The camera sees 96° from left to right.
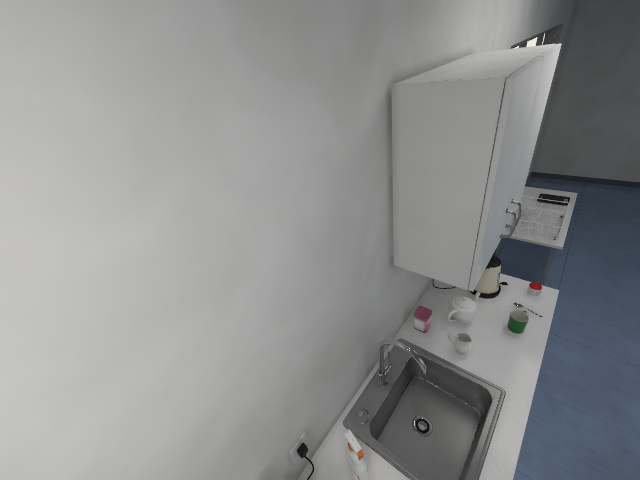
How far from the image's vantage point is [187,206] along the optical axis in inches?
19.88

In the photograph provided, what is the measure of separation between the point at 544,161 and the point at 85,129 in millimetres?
5800

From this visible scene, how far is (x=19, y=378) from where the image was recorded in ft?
1.28

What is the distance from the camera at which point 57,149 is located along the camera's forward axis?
360 millimetres

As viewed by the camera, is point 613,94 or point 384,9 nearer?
point 384,9

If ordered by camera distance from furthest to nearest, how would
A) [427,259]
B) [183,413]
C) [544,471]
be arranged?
[544,471] → [427,259] → [183,413]

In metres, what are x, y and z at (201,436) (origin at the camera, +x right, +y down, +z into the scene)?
(-0.277, 0.460, 0.673)

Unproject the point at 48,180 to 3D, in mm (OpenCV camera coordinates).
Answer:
(-341, -75, 361)

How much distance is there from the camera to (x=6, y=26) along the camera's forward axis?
30.5cm

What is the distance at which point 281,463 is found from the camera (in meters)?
0.99

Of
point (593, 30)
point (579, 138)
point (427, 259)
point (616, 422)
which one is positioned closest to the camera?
point (427, 259)

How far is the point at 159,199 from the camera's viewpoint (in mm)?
467

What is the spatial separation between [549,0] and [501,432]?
3191 millimetres

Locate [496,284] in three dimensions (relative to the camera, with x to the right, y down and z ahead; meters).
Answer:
(1.017, 0.256, 1.657)

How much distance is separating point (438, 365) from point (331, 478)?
688mm

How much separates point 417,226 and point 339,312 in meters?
0.44

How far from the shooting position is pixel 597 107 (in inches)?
152.94

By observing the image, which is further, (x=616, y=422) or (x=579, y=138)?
(x=579, y=138)

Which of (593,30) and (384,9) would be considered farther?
(593,30)

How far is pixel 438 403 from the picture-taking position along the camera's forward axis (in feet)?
4.65

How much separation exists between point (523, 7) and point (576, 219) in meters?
2.95

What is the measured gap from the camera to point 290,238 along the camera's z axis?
72.9 centimetres

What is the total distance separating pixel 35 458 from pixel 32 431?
0.164 feet
